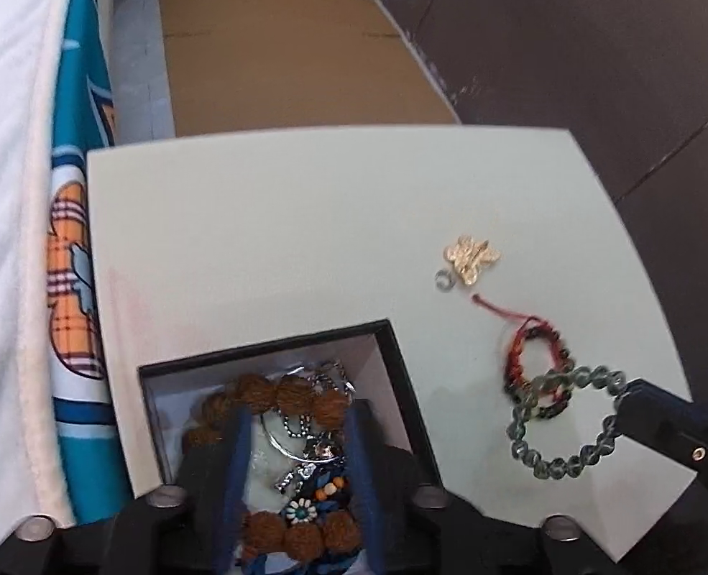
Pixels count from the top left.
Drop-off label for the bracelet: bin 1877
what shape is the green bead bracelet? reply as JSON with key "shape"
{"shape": "ring"}
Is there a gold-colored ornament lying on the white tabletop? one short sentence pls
Yes, a gold-colored ornament is lying on the tabletop.
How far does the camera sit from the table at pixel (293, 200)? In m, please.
~0.26 m
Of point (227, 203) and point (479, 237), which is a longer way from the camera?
Point (479, 237)
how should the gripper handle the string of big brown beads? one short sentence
Grip one bead gently and lift slowly so it doesn't snag the other jewelry.
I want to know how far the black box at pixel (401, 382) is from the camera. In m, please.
~0.18 m
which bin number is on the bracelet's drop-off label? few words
Bin 1877
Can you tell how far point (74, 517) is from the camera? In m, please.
~0.16 m
